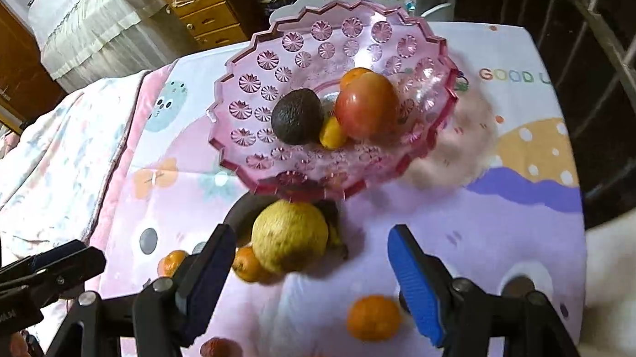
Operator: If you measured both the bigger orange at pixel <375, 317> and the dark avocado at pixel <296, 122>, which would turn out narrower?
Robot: bigger orange
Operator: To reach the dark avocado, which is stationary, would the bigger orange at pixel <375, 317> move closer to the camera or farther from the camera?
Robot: farther
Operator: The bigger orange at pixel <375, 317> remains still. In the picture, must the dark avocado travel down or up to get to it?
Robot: down
